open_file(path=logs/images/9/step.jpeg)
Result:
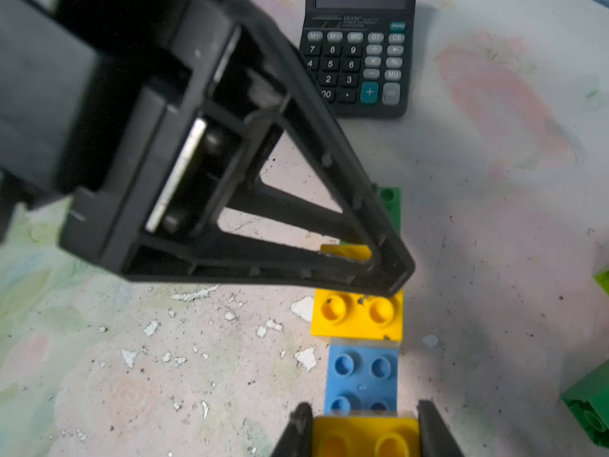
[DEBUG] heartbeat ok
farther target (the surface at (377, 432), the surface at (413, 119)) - The surface at (413, 119)
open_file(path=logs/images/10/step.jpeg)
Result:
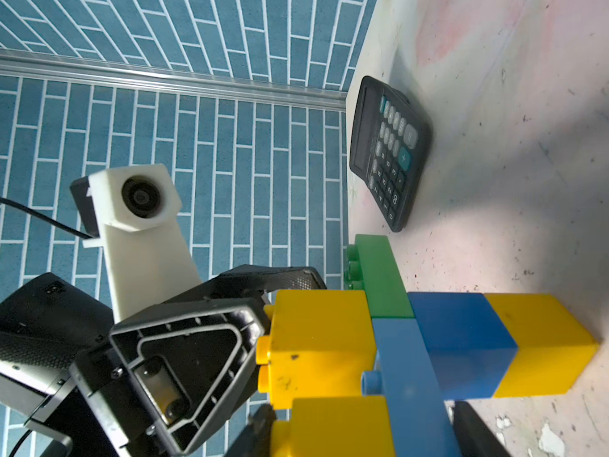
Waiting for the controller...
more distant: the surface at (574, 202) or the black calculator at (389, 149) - The black calculator at (389, 149)
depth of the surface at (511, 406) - 6.1 inches
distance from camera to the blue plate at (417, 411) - 3.1 inches
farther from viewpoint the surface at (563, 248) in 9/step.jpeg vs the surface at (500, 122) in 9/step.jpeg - The surface at (500, 122) in 9/step.jpeg
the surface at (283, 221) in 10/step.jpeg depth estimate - 28.5 inches
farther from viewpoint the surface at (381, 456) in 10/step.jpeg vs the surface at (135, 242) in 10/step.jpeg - The surface at (135, 242) in 10/step.jpeg
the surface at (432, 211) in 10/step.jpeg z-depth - 10.3 inches
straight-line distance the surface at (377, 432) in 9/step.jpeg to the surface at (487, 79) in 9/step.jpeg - 13.9 inches
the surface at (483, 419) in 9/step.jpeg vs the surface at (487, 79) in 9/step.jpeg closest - The surface at (483, 419) in 9/step.jpeg
